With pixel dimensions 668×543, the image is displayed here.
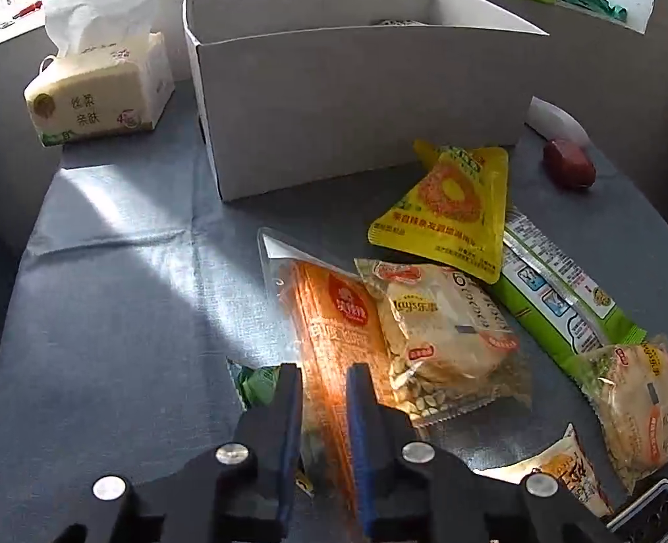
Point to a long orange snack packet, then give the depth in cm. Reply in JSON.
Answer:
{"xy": [332, 315], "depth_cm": 17.4}

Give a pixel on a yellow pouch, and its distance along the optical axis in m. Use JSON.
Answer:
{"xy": [447, 217], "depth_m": 0.239}

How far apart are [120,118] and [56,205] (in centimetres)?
10.6

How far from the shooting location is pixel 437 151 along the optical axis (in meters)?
0.30

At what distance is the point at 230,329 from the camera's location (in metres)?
0.22

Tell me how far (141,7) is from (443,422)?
422mm

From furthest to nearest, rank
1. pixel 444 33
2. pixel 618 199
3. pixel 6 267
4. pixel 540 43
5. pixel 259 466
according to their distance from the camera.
pixel 6 267 → pixel 618 199 → pixel 540 43 → pixel 444 33 → pixel 259 466

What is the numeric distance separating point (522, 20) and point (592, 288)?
9.60 inches

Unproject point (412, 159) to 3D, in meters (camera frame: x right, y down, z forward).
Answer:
(0.065, -0.092, 0.320)

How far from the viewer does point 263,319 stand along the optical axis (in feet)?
0.73

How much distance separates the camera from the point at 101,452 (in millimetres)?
166

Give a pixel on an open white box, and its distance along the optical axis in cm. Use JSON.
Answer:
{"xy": [365, 105], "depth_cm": 26.3}

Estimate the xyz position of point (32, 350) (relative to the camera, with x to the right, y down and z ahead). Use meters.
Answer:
(-0.186, 0.049, 0.196)

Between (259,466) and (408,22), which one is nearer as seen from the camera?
(259,466)

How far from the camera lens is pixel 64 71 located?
0.950 feet

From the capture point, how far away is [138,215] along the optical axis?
0.27m

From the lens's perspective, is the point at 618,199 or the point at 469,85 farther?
the point at 618,199

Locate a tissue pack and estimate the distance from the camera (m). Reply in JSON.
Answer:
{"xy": [101, 91], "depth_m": 0.302}

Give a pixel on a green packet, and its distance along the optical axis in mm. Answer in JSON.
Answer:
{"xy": [562, 296], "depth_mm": 222}

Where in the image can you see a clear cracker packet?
[437,342]

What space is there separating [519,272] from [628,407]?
0.11 m

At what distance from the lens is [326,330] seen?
0.17 metres

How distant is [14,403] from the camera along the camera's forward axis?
0.17 metres
